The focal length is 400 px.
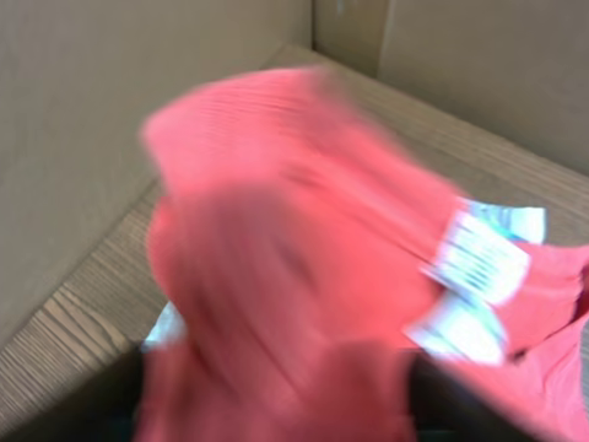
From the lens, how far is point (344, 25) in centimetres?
44.5

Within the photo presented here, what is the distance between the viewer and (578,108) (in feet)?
1.164

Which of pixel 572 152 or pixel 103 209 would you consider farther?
pixel 572 152

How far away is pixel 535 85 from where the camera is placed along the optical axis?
361 millimetres

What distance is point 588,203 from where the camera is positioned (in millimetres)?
393

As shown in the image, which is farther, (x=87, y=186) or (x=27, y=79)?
(x=87, y=186)

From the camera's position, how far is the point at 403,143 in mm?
431

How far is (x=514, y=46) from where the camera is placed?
34.7 cm

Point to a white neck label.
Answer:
(475, 265)

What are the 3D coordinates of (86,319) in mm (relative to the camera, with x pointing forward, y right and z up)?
(354, -189, -90)

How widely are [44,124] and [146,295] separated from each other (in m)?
0.167

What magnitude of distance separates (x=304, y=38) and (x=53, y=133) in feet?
1.070

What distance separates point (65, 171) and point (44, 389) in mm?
188

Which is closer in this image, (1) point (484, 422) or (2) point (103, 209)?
(1) point (484, 422)

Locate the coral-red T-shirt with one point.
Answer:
[303,246]

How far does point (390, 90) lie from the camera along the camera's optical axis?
0.465m

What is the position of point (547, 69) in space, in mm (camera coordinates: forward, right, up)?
(344, 215, 129)

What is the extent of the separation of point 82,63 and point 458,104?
36.1cm

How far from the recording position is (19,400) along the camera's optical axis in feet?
1.074
